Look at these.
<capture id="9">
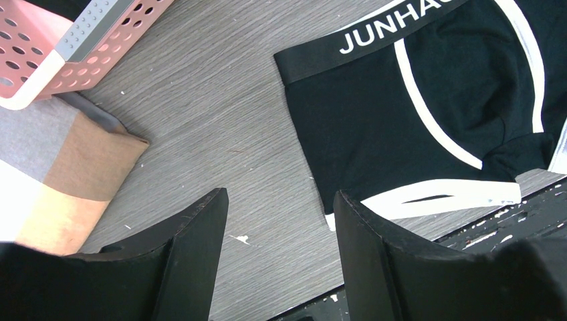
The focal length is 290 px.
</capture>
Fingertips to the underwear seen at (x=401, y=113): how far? About 18.7 cm
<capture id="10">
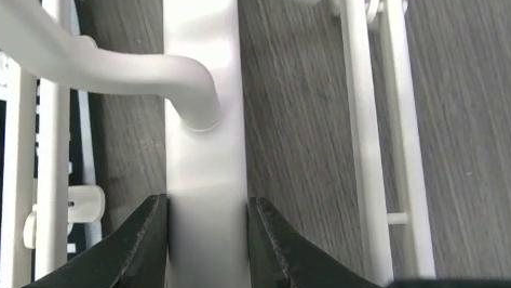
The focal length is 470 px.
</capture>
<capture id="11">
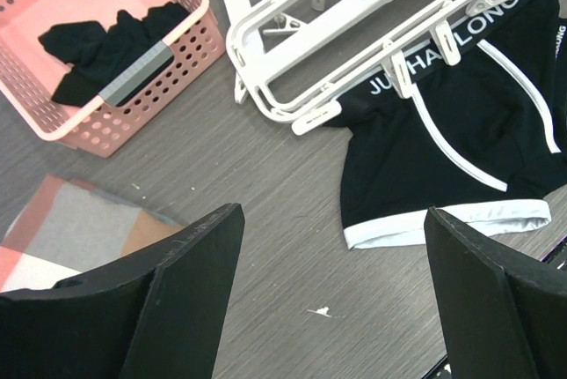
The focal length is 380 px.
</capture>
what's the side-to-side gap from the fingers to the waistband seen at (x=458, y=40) Right by 13.4 cm
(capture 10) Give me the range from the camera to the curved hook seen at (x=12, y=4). About 7.3 cm
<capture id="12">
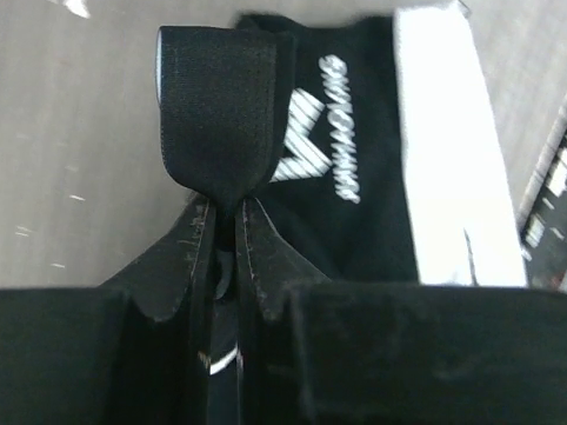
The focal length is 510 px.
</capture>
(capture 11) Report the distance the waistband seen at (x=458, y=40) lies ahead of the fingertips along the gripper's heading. About 28.8 cm
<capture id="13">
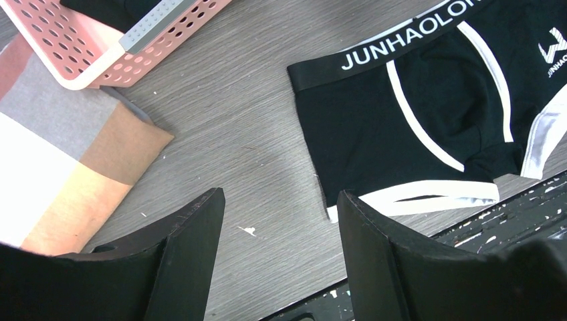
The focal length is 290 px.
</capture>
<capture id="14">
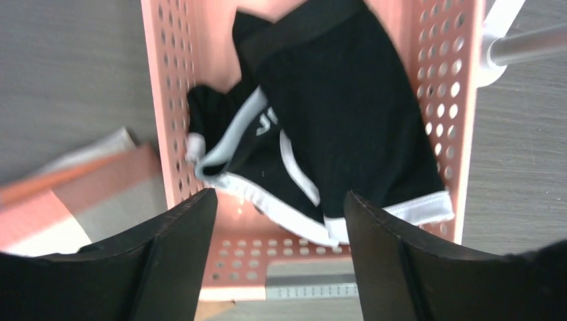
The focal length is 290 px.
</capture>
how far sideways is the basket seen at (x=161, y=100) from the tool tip Left by 7.7 cm
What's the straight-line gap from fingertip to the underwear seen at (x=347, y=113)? About 10.6 cm
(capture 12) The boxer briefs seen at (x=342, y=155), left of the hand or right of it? Right
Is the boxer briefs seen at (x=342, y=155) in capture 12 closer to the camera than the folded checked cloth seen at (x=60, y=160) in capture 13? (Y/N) Y
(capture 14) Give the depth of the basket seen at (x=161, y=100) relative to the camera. About 18.8 cm
